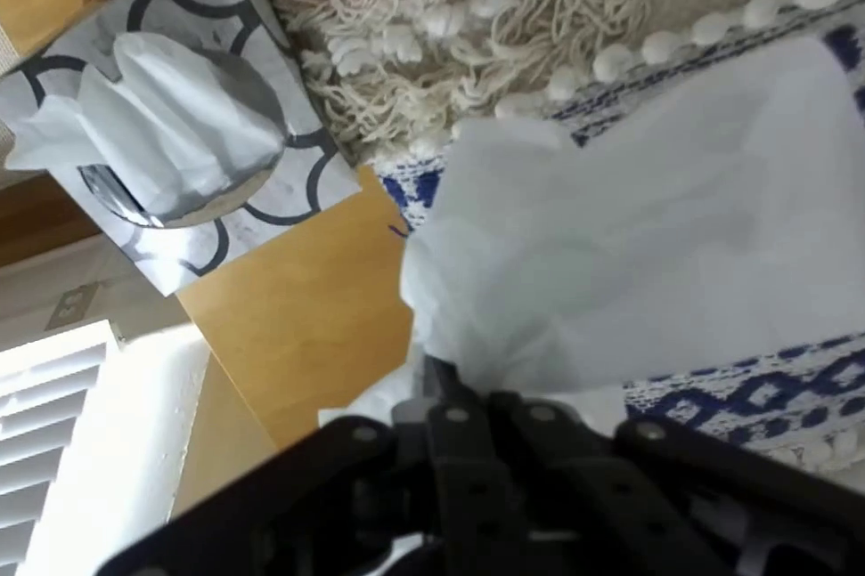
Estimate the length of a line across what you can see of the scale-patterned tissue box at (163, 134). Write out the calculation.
Physical size ≈ 11.1 cm
Edge pixels: (65, 189), (295, 63)
Apparent size = √((295 - 65)² + (189 - 63)²) = 262 px
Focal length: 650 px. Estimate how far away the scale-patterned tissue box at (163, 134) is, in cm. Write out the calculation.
Distance = focal length × physical size / apparent size = 650 × 11.1 / 262 = 27.5 cm
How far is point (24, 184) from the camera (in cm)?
123.9
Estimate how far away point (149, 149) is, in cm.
26.1
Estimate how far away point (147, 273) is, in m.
0.308
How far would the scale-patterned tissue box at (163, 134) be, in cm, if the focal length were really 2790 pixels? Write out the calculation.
Distance = focal length × physical size / apparent size = 2790 × 11.1 / 262 = 118.2 cm
